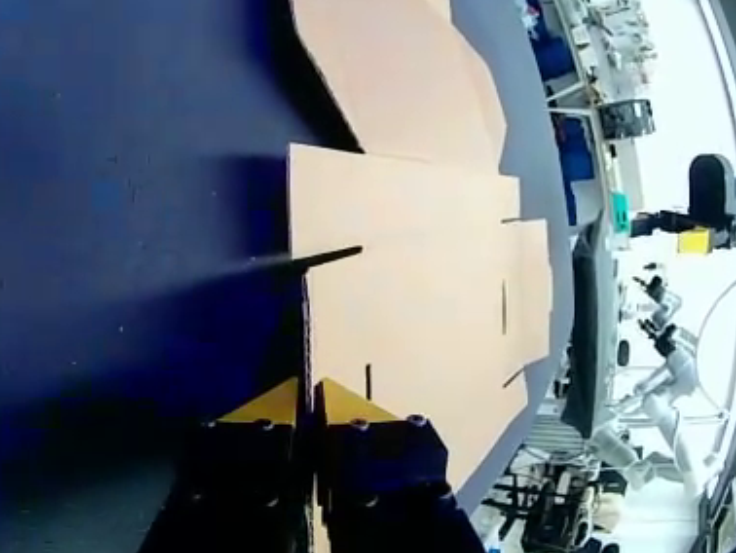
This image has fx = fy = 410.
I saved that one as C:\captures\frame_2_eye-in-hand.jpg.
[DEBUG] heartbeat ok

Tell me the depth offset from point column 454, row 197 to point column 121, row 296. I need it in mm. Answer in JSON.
{"value_mm": -134}
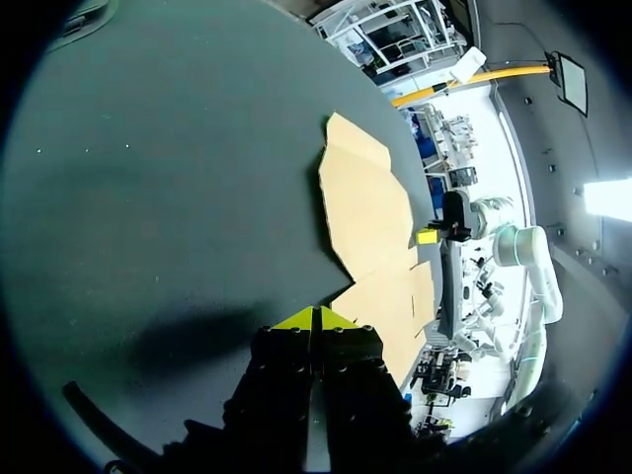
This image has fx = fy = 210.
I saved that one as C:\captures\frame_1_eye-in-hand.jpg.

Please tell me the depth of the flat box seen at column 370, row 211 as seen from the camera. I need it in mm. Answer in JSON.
{"value_mm": 238}
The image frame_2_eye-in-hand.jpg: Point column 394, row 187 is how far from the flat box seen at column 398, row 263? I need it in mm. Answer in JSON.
{"value_mm": 34}
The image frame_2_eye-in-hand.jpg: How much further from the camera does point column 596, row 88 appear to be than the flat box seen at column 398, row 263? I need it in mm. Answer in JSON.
{"value_mm": 3307}
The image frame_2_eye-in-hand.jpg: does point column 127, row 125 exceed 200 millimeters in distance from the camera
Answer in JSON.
{"value": false}
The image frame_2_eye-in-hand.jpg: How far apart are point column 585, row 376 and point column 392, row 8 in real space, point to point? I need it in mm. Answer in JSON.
{"value_mm": 1399}
